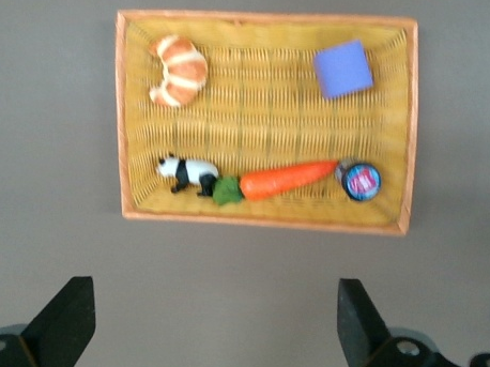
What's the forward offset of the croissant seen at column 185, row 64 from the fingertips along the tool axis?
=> ~40.2 cm.
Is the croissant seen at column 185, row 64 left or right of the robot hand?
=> Left.
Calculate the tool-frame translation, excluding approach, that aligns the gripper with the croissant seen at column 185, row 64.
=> Left 6.5 cm; up 13.7 cm.
